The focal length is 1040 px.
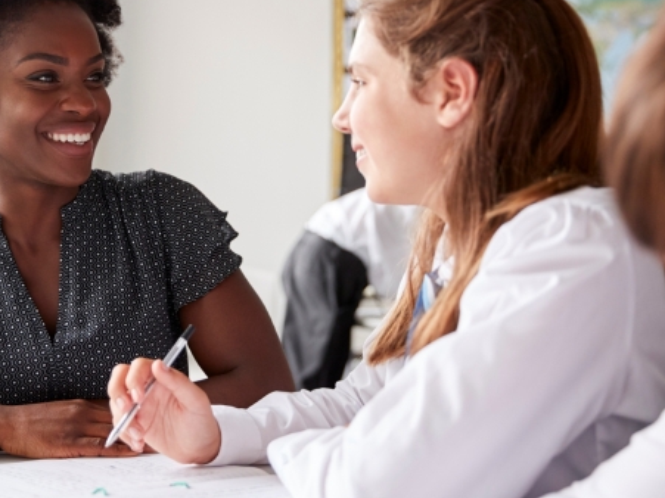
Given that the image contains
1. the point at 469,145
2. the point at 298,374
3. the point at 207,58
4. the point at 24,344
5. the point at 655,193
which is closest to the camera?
the point at 655,193

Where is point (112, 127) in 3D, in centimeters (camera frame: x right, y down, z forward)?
(-123, -68, 576)

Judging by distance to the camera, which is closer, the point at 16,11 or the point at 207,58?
the point at 16,11

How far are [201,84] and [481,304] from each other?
192 inches

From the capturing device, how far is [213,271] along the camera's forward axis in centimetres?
163

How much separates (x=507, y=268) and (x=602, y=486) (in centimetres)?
21

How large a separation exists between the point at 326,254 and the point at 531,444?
2726mm

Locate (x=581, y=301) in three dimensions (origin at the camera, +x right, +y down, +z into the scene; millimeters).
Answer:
(214, 45, 913)

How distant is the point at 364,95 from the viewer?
118 cm

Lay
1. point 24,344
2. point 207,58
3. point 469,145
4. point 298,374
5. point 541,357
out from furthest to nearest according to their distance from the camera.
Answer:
1. point 207,58
2. point 298,374
3. point 24,344
4. point 469,145
5. point 541,357

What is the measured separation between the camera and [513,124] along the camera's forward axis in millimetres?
1108

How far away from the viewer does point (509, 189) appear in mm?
1109

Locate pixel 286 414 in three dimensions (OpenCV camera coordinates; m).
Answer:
(-0.06, 0.20, 1.26)

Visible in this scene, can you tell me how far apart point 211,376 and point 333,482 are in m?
0.72

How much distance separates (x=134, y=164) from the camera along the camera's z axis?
18.9 feet

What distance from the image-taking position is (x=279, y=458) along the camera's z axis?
3.44 ft

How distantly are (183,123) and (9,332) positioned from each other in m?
4.25

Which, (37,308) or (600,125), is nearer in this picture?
(600,125)

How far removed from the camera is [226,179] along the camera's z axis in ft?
18.6

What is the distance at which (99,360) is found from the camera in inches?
61.0

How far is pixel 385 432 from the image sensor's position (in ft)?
2.95

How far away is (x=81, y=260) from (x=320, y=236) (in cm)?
207

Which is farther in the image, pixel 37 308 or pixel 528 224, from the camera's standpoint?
pixel 37 308
